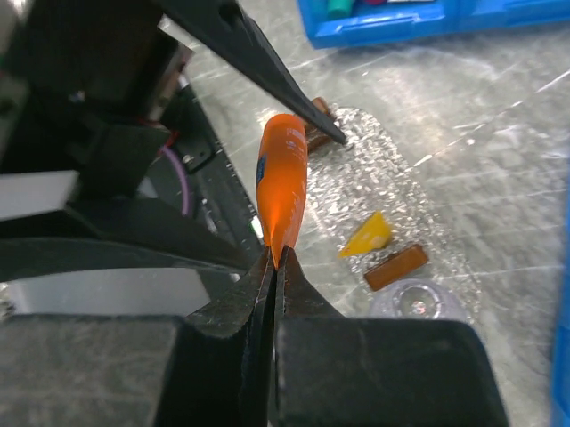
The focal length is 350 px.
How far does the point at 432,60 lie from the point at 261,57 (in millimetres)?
325

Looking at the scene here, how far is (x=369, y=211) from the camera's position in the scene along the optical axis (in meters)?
0.407

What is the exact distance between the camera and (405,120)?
0.396 meters

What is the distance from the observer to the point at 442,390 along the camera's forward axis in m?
0.030

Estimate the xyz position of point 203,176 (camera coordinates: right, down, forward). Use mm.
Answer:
(-123, -49, 490)

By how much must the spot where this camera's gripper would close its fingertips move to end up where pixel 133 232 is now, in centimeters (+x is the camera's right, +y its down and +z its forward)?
(-6.3, -0.9, 0.2)

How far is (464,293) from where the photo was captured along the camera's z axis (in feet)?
1.211

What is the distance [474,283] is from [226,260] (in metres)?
0.296

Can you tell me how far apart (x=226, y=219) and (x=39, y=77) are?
376 millimetres

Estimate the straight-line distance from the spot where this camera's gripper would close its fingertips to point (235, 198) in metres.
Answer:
0.330

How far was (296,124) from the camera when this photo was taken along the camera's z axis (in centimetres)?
21.7

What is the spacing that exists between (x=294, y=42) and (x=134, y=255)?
0.388 metres

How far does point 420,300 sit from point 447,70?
0.828 feet

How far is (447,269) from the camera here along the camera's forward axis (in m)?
0.375

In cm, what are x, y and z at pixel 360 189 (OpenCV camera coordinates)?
(8.0, -2.5, 41.1)

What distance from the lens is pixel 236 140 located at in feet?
1.558

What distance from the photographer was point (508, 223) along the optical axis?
1.170 feet

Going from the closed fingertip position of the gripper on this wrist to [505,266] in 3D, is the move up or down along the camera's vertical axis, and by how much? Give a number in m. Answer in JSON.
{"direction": "down", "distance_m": 0.038}

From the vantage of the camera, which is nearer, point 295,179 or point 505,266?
point 295,179

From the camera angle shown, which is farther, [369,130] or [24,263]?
[369,130]

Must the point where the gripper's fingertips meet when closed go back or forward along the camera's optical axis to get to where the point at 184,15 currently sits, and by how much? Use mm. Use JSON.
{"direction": "back", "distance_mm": 41}

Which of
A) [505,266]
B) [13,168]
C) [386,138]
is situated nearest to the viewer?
[13,168]

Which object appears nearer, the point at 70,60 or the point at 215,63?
the point at 70,60

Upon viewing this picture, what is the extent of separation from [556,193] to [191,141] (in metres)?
0.438

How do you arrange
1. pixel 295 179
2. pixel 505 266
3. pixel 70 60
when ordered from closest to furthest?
pixel 70 60, pixel 295 179, pixel 505 266

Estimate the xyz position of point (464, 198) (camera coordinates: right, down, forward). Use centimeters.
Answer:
(18.4, -1.4, 37.2)

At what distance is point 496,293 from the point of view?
35.8 centimetres
